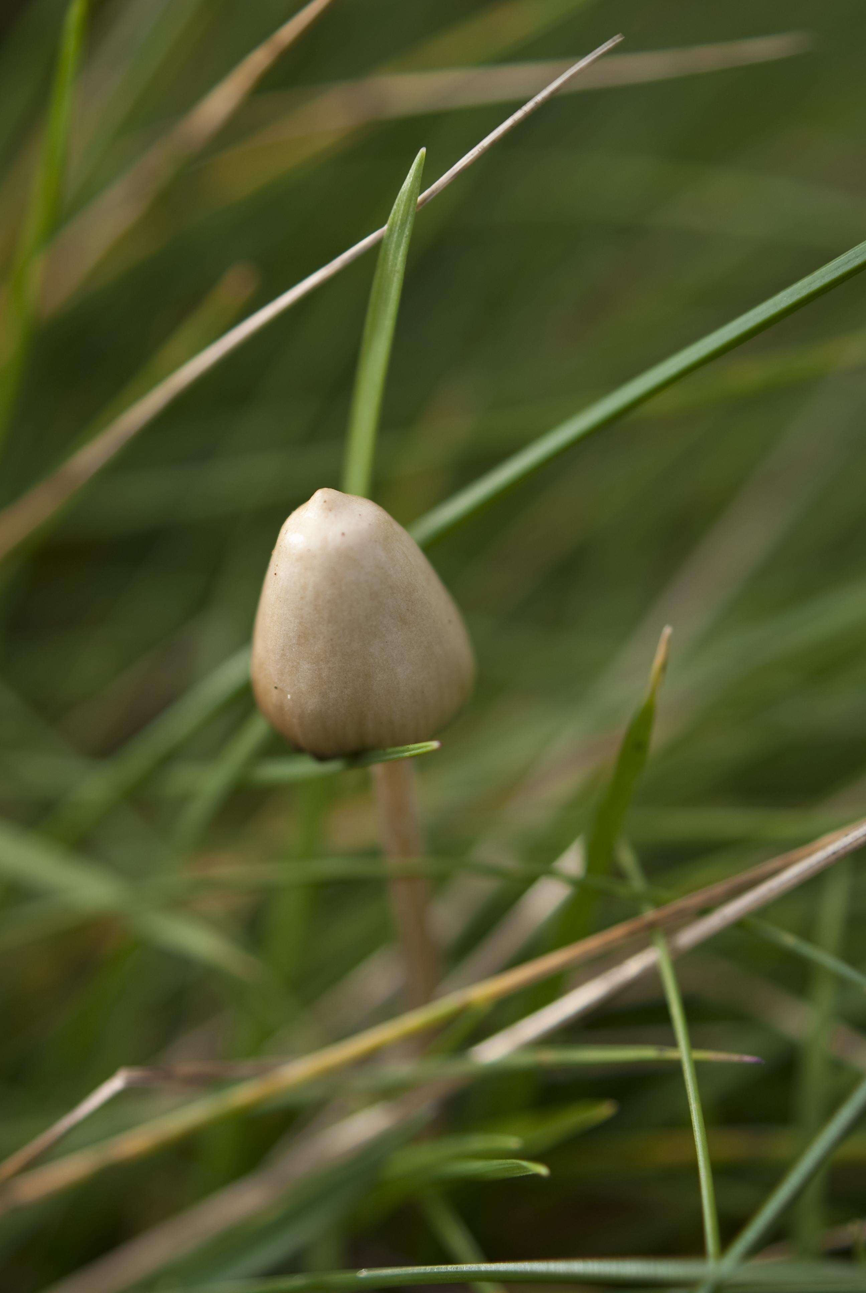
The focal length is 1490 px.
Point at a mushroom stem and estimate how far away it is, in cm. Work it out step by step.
Location: (407, 886)
Edge pixels: (391, 762), (422, 1002)
Apparent size = √((422 - 391)² + (1002 - 762)²) = 242 px
Actual size ≈ 1.3 cm
Depth = focal length × actual size / apparent size = 1490 × 1.3 / 242 = 8.0 cm
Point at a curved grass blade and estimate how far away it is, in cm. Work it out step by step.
Location: (686, 1060)
Edge pixels: (632, 851), (717, 1258)
Apparent size = √((717 - 632)² + (1258 - 851)²) = 416 px
Actual size ≈ 1.8 cm
Depth = focal length × actual size / apparent size = 1490 × 1.8 / 416 = 6.4 cm
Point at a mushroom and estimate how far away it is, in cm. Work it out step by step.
Location: (365, 671)
Edge pixels: (326, 489), (431, 993)
Apparent size = √((431 - 326)² + (993 - 489)²) = 515 px
Actual size ≈ 2.2 cm
Depth = focal length × actual size / apparent size = 1490 × 2.2 / 515 = 6.4 cm
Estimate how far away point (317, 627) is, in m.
0.062
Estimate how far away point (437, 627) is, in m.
0.064
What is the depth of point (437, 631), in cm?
6.4
